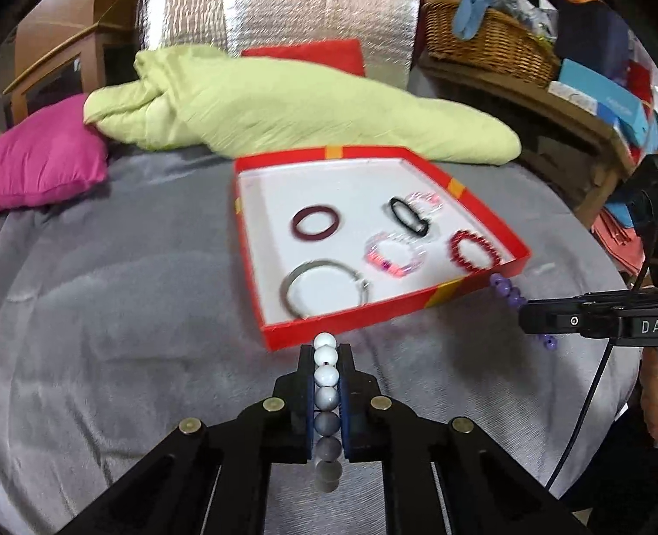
**Question:** From this vantage point, how far off is the spot at pixel (485, 138)? Measure in mm.
**Answer:** 438

**Question:** Say the depth of the spot at pixel (297, 274). Measure in mm.
**Answer:** 214

**Question:** How far does the spot at pixel (379, 180) lie from the point of view of this shot? Measure in mm.
**Answer:** 346

